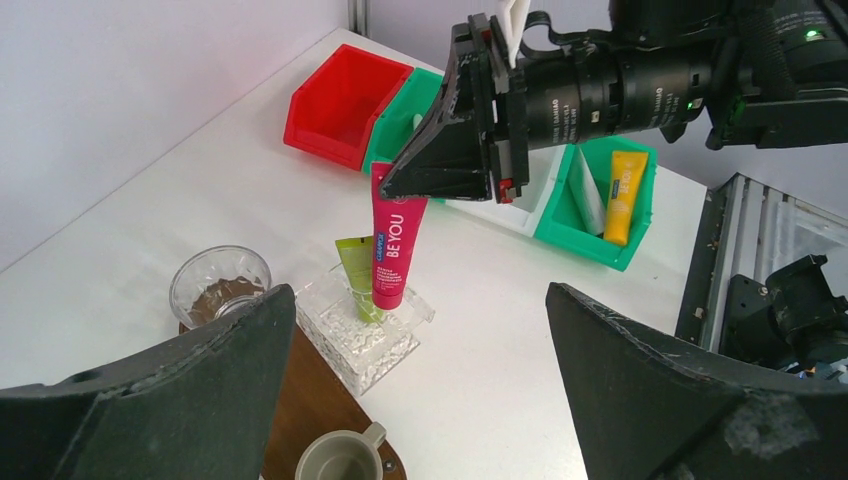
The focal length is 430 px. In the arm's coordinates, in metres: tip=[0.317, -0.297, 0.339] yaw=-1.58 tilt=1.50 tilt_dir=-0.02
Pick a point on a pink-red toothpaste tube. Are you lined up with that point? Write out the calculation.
Pink-red toothpaste tube: at (398, 214)
Spot straight below the gripper: (395, 452)
Offset right in the image ~ -0.008 m
Offset up in the image ~ 0.133 m
Image right, in the arm's axes = (cos(yaw), sin(yaw)) = (cos(-1.58), sin(-1.58)) = (-0.009, -1.000)
Image up, in the arm's axes = (-sin(yaw), cos(yaw)) = (1.000, -0.009)
Move = offset right * image right + offset up * image up = -0.008 * (-0.009, -1.000) + 0.133 * (1.000, -0.009) = (0.133, 0.007) m
New position = tip + move = (0.317, -0.297) + (0.133, 0.007) = (0.450, -0.290) m
Distance to move = sqrt(0.133**2 + 0.007**2) = 0.133 m
Lined up (within 0.02 m)? 0.133 >= 0.02, so no
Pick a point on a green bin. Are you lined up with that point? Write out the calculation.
Green bin: at (560, 230)
Spot straight below the gripper: (395, 452)
Offset right in the image ~ 0.197 m
Offset up in the image ~ 0.252 m
Image right, in the arm's axes = (cos(yaw), sin(yaw)) = (cos(-1.58), sin(-1.58)) = (-0.009, -1.000)
Image up, in the arm's axes = (-sin(yaw), cos(yaw)) = (1.000, -0.009)
Move = offset right * image right + offset up * image up = 0.197 * (-0.009, -1.000) + 0.252 * (1.000, -0.009) = (0.250, -0.199) m
New position = tip + move = (0.317, -0.297) + (0.250, -0.199) = (0.567, -0.496) m
Distance to move = sqrt(0.250**2 + (-0.199)**2) = 0.320 m
Lined up (within 0.02 m)? 0.320 >= 0.02, so no
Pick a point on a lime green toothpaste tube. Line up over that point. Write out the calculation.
Lime green toothpaste tube: at (354, 249)
Spot straight below the gripper: (395, 452)
Offset right in the image ~ -0.044 m
Offset up in the image ~ 0.140 m
Image right, in the arm's axes = (cos(yaw), sin(yaw)) = (cos(-1.58), sin(-1.58)) = (-0.009, -1.000)
Image up, in the arm's axes = (-sin(yaw), cos(yaw)) = (1.000, -0.009)
Move = offset right * image right + offset up * image up = -0.044 * (-0.009, -1.000) + 0.140 * (1.000, -0.009) = (0.140, 0.043) m
New position = tip + move = (0.317, -0.297) + (0.140, 0.043) = (0.457, -0.254) m
Distance to move = sqrt(0.140**2 + 0.043**2) = 0.146 m
Lined up before moving (within 0.02 m)? 0.146 >= 0.02, so no
